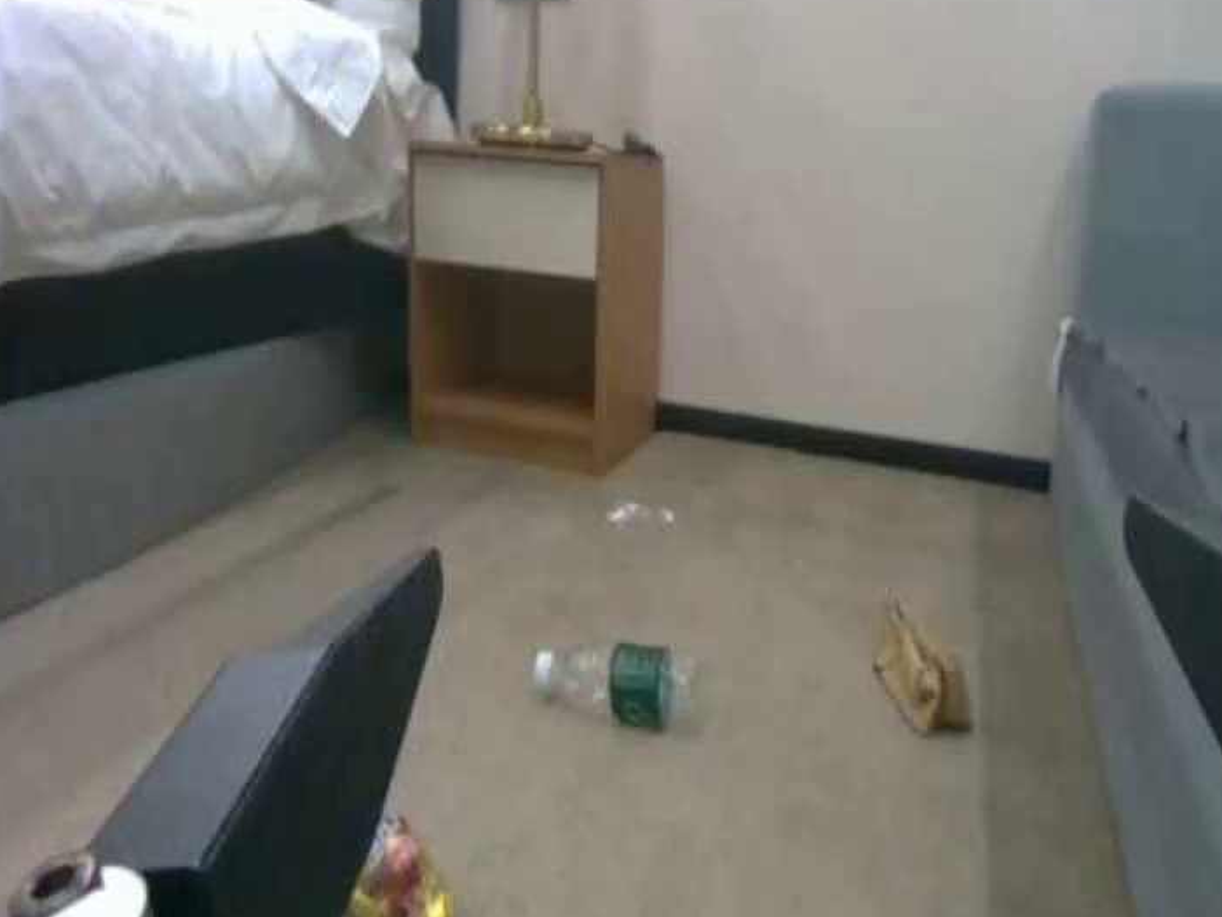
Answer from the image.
What would a ruler say the bottle seen at column 640, row 686 is, lengthwise?
A) 17.1cm B) 26.5cm C) 11.0cm D) 7.1cm
Answer: A
Need depth of the gold snack wrapper seen at column 401, row 900 from the camera.
A) 65.7cm B) 103.9cm
Answer: A
What's the range from the camera to the bottle seen at column 640, row 686?
A) 88.8cm B) 139.7cm C) 219.8cm D) 56.4cm
Answer: A
